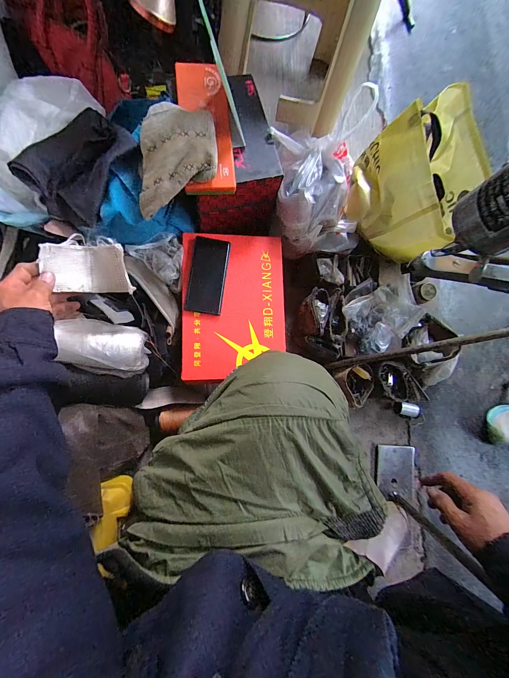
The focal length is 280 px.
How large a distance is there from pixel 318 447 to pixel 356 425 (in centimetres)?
46.3

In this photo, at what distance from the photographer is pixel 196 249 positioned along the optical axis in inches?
22.98

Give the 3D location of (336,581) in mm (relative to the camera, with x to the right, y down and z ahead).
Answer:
(80, 237, 275)

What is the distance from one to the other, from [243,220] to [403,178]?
0.321 m

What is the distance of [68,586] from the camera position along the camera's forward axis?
0.221 m

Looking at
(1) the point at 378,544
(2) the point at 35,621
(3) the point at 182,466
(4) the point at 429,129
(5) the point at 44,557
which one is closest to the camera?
(2) the point at 35,621

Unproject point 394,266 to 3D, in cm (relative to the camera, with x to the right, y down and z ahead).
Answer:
(30.8, -15.9, 61.9)

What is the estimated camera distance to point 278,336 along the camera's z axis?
23.64 inches

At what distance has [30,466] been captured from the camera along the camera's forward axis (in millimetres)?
256

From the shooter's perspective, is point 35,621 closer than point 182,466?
Yes

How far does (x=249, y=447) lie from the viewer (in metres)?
0.273

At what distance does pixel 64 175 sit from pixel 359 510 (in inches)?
25.14

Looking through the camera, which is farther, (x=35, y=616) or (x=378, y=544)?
(x=378, y=544)

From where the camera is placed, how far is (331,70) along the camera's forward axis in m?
0.556

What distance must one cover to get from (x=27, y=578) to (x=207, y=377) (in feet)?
1.266

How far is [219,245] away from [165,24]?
1.165 feet

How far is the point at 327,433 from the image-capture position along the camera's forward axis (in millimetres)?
287

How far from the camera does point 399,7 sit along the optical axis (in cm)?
74.4

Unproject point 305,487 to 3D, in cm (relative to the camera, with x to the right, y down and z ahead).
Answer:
(5.0, 14.7, 27.7)

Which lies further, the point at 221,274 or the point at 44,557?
the point at 221,274

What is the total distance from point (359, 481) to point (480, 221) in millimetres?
265

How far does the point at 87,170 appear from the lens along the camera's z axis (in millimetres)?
482

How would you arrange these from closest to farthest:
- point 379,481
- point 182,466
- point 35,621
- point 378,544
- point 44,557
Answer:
point 35,621 → point 44,557 → point 182,466 → point 378,544 → point 379,481
